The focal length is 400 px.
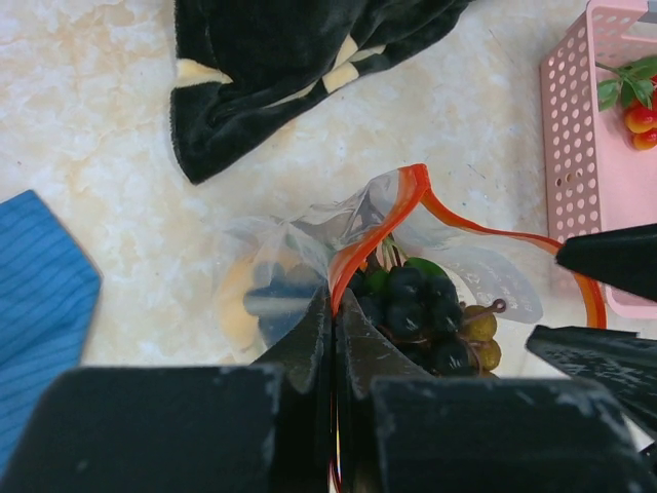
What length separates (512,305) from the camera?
0.213 meters

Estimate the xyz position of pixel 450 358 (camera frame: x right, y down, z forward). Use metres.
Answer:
(0.054, 0.052, 0.187)

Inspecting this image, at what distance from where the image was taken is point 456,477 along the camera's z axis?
29mm

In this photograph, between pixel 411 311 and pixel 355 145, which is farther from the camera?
pixel 355 145

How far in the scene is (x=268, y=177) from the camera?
390mm

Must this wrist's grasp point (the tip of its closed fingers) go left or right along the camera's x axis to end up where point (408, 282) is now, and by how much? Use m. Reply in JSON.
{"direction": "right", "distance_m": 0.035}

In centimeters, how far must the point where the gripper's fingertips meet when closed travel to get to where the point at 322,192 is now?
25.7

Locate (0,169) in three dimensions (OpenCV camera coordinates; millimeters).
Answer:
(-300, -69, 357)

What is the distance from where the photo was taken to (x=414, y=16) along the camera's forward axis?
1.260 feet

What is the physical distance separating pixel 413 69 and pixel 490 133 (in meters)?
0.107

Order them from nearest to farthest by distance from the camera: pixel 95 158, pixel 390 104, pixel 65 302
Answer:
1. pixel 65 302
2. pixel 95 158
3. pixel 390 104

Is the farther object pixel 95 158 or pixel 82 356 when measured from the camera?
pixel 95 158

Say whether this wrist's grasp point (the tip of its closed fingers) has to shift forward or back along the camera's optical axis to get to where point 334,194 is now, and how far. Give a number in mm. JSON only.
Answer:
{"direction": "forward", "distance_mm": 247}

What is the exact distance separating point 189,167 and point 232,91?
0.083 metres

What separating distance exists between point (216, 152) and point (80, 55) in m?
0.164

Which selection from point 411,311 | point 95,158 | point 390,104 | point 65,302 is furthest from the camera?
point 390,104

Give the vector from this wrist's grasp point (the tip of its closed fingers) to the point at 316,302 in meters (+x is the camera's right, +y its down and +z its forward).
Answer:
(-0.006, -0.001, -0.019)

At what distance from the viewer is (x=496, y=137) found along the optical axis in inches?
16.89

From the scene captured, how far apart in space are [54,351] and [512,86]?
1.688 feet

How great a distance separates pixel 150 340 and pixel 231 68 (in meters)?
0.255

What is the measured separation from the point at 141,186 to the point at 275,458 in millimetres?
385

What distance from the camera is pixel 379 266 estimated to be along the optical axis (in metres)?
0.203

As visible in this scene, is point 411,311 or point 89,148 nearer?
point 411,311

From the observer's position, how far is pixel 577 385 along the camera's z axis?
3.4cm

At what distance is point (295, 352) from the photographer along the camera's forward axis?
89 millimetres

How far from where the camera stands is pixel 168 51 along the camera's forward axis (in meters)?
0.392

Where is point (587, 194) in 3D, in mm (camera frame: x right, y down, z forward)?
(234, -48, 367)
